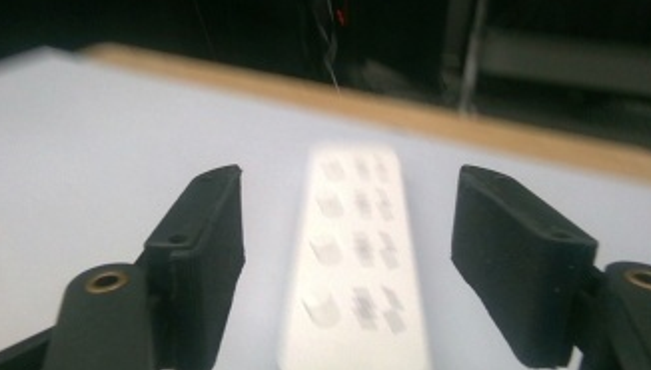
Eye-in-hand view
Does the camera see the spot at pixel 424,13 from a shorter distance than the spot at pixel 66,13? No.
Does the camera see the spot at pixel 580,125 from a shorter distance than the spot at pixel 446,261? No.
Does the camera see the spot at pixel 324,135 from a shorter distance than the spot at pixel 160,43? Yes.
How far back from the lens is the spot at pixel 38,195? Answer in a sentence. Seen from the camera, the spot at pixel 38,195 lies at a depth of 0.35 m.
